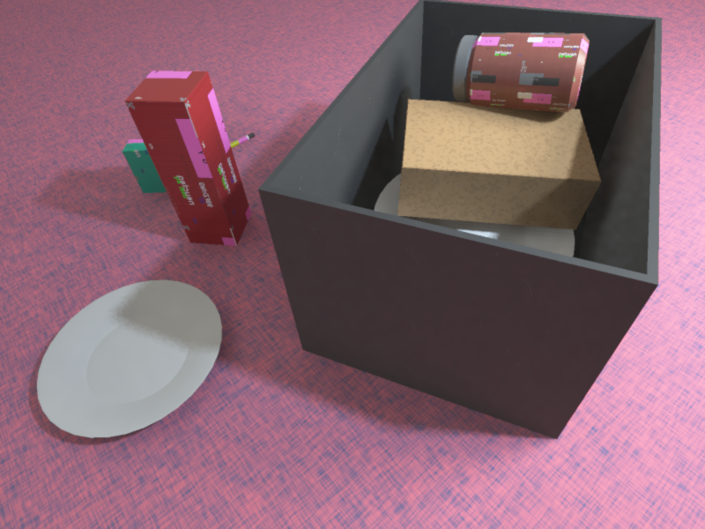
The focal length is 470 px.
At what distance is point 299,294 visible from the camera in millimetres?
423

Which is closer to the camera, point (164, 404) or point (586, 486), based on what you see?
point (586, 486)

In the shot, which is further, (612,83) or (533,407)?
(612,83)

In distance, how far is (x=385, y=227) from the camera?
1.032 ft

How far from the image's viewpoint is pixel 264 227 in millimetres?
637

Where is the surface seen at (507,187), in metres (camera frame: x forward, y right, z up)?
(0.446, 0.147, 0.073)

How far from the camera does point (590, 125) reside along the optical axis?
0.586 metres

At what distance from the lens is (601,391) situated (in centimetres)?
44.9

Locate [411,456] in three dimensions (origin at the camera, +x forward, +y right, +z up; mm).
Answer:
(421, 54, -172)

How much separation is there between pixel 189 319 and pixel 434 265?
324 mm

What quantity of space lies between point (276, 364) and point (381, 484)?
0.529 feet

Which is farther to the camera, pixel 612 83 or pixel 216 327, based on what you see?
pixel 612 83

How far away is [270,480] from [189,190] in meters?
0.334

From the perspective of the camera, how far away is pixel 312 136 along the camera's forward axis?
0.385 meters

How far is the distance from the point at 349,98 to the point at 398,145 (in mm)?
196

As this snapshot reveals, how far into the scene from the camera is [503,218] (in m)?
0.478

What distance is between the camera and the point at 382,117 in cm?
53.0
